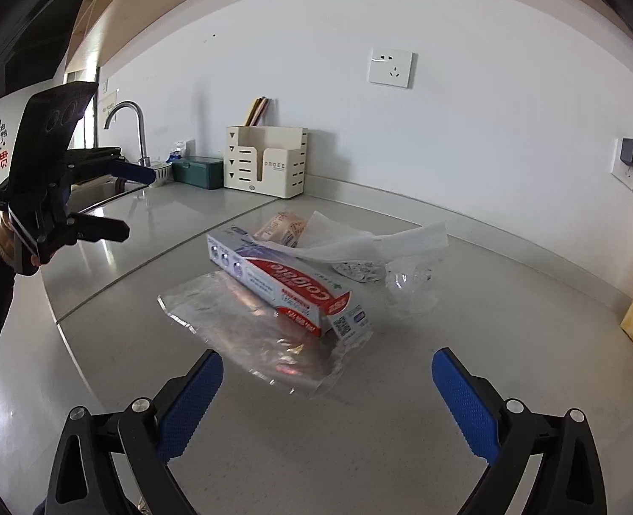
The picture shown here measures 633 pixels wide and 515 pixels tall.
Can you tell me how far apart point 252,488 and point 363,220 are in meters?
0.494

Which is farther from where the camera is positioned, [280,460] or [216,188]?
[216,188]

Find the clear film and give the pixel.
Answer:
[255, 325]

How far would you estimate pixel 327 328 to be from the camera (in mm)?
232

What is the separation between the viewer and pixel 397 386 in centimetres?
19.4

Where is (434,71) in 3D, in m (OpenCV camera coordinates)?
(0.237, -0.391, 0.400)

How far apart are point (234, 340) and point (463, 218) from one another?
1.646 feet

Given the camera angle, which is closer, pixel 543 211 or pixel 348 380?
pixel 348 380

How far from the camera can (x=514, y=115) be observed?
35.6 centimetres

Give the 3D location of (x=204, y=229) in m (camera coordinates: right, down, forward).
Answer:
(-0.199, -0.053, 0.435)

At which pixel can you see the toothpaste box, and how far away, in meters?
(281, 279), 0.248 meters

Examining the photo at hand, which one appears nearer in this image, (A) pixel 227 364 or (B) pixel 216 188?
(A) pixel 227 364

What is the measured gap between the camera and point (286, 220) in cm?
38.1

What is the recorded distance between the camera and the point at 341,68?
48.5 cm

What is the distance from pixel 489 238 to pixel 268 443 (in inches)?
21.84

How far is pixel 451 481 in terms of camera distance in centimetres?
11.4

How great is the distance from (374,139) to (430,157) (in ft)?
0.425

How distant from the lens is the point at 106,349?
0.186m

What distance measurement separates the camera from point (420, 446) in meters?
0.143
